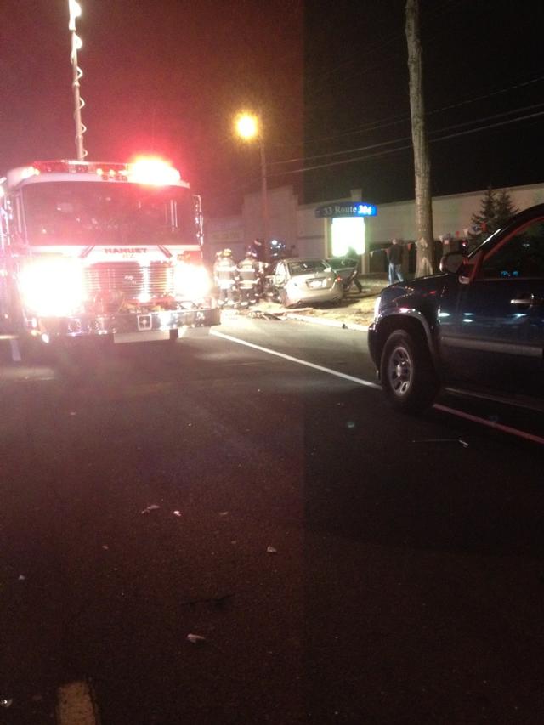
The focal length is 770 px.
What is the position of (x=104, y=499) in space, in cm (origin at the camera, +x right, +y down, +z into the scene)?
(-119, 98, 547)

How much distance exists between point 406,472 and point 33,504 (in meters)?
2.78

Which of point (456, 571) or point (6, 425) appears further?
point (6, 425)

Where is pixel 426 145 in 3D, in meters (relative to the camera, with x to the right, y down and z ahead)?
(3.49, -4.91, 17.36)

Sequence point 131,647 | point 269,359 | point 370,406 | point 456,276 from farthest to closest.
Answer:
1. point 269,359
2. point 370,406
3. point 456,276
4. point 131,647

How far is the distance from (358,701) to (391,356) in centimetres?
548

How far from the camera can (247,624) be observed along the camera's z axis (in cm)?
362

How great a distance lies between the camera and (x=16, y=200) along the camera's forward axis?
37.6 feet

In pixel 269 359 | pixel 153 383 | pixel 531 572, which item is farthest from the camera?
pixel 269 359

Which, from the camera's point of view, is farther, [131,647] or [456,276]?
[456,276]

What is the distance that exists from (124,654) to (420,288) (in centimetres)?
518

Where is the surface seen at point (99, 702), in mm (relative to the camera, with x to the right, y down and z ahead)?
(-684, 1344, 3031)

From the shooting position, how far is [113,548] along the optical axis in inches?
180

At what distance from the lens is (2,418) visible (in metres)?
8.21

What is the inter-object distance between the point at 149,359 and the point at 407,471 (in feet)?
24.7

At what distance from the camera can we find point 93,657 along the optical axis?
11.0ft

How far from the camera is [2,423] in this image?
26.1 feet

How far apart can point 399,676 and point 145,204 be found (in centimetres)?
1020

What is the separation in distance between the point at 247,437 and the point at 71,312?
5158mm

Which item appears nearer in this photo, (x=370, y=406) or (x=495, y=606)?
(x=495, y=606)

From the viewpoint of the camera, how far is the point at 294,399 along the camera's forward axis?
351 inches

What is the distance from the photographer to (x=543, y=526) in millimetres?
4801

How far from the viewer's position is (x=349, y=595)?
12.8 feet
